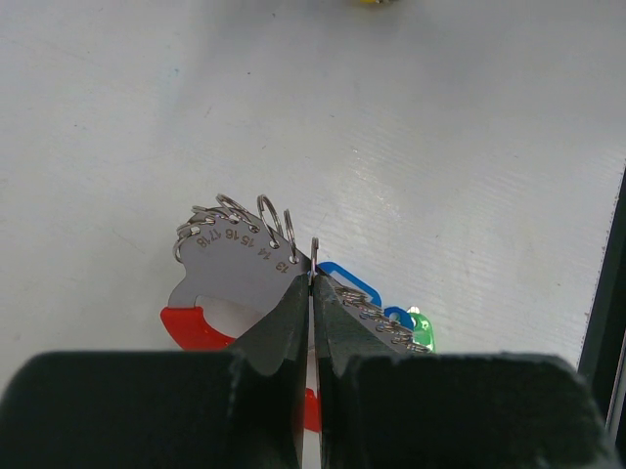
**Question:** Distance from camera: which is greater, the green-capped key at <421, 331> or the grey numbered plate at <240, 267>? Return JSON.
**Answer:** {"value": "green-capped key"}

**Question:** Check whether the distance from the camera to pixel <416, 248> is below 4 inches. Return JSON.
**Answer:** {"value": false}

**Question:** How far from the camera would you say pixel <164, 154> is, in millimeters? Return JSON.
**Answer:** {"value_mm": 234}

